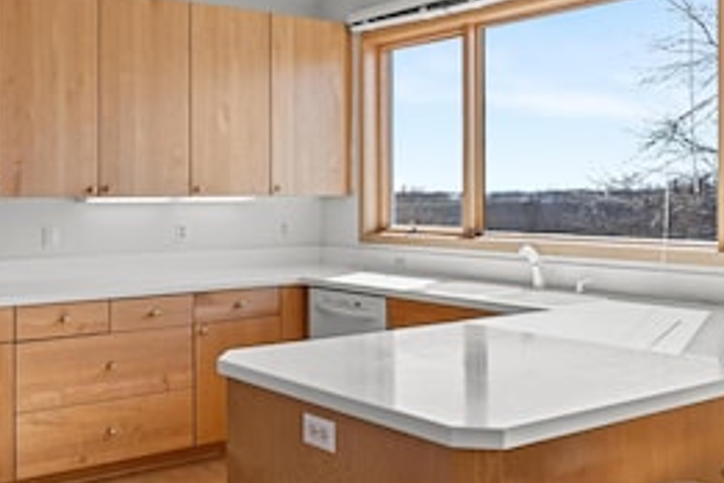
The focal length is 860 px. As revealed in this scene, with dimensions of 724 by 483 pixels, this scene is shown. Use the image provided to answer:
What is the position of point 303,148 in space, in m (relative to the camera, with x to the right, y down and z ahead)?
(-0.35, -0.53, 4.90)

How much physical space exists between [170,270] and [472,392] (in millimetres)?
2966

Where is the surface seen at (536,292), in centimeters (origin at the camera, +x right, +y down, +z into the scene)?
(72, 21, 394)

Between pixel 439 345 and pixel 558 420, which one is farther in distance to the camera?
pixel 439 345

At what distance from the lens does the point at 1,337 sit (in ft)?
11.1

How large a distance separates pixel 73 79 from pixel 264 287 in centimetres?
138

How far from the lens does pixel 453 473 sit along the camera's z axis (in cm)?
168

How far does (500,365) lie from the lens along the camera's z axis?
7.30ft

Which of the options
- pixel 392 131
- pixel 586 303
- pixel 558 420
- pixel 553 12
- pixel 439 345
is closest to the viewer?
pixel 558 420

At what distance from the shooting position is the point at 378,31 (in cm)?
500

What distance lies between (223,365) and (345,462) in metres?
0.39

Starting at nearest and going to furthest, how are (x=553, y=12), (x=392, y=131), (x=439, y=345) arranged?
(x=439, y=345) < (x=553, y=12) < (x=392, y=131)

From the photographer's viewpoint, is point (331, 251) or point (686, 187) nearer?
point (686, 187)

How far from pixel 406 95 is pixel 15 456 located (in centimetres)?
292

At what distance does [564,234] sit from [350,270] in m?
1.28

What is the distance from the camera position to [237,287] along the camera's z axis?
4188 millimetres

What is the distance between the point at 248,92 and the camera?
4584mm

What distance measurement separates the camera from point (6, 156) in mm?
3628

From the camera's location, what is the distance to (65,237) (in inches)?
167

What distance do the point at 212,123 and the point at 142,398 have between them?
146cm

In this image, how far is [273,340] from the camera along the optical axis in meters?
4.36

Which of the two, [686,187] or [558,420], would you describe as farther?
[686,187]

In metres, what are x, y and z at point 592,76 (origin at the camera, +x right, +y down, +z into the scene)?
(1.02, -0.76, 4.17)
